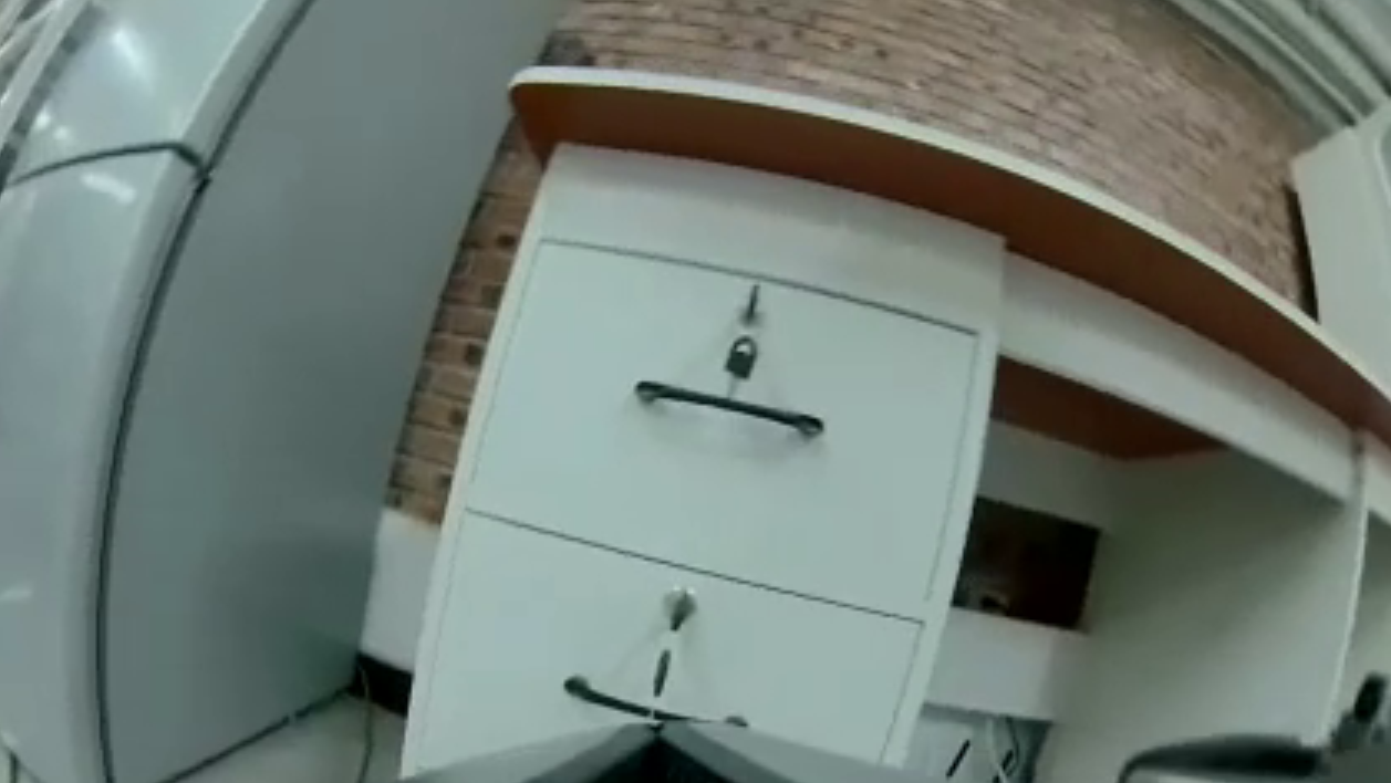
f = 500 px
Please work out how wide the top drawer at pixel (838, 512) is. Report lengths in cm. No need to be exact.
18

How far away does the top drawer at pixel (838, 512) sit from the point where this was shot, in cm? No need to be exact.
28

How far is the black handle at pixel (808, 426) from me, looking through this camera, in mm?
277

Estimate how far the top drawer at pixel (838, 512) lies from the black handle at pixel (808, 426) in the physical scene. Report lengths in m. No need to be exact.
0.05

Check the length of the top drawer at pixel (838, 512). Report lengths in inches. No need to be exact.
11

